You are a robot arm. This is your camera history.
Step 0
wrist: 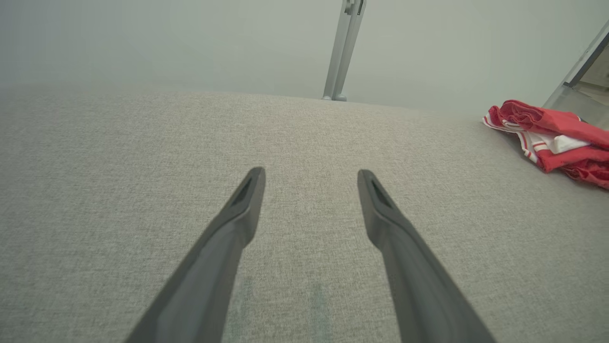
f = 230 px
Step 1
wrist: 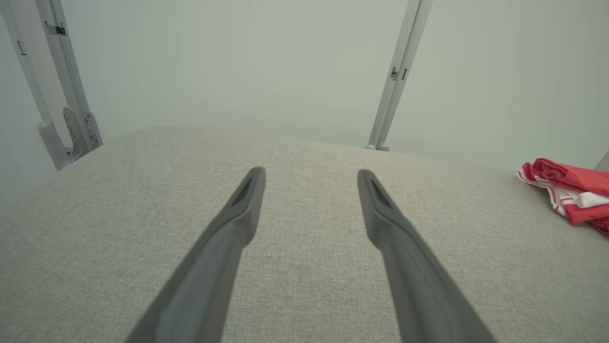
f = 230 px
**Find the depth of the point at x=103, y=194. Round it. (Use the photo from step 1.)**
The depth is 0.27 m.

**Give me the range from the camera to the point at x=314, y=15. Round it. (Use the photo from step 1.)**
Depth: 0.60 m.

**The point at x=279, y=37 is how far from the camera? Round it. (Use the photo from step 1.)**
The point at x=279, y=37 sits about 0.63 m away.

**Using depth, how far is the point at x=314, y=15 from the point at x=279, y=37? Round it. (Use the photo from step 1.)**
0.11 m

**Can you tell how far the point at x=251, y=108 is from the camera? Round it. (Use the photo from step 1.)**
The point at x=251, y=108 sits about 0.72 m away.

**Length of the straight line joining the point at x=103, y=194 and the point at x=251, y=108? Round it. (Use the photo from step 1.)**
Best guess: 0.50 m.

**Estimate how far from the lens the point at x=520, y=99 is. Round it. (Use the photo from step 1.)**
Somewhere near 0.73 m.

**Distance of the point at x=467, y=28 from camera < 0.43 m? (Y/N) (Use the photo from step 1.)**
N.

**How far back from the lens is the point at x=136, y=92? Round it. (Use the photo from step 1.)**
The depth is 0.69 m.

